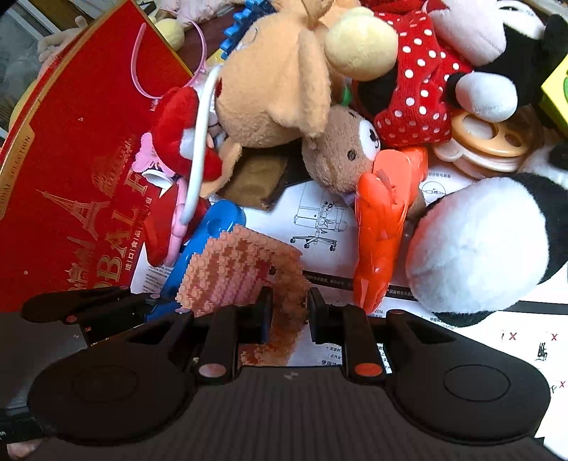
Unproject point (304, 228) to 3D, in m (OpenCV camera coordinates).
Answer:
(0.012, -0.001, 0.234)

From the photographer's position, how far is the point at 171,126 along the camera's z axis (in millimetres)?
185

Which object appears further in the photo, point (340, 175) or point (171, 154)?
point (171, 154)

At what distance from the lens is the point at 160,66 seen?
0.278 metres

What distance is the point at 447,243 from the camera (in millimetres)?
110

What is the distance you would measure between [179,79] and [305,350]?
0.380 meters

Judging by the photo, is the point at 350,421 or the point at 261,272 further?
the point at 261,272

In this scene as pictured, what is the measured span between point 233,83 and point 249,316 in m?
0.149

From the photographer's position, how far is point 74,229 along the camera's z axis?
8.73 inches

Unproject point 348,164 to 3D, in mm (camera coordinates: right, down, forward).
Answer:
(34, -39, 151)

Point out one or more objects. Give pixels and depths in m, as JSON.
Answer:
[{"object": "red polka-dot doll", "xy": [415, 85], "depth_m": 0.114}, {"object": "small brown bear", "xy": [341, 156], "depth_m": 0.149}, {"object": "orange plastic toy", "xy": [383, 227], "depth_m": 0.141}, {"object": "panda plush", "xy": [479, 241], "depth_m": 0.100}, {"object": "mat", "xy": [231, 273], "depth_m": 0.145}]

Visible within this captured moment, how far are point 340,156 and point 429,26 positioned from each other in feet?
0.331

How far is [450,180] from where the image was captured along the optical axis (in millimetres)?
198

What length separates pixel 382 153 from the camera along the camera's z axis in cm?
15.2

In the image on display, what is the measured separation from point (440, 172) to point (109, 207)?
356 mm

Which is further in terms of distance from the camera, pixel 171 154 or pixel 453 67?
pixel 171 154

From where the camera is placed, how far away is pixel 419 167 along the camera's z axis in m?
0.163

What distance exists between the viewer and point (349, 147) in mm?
149
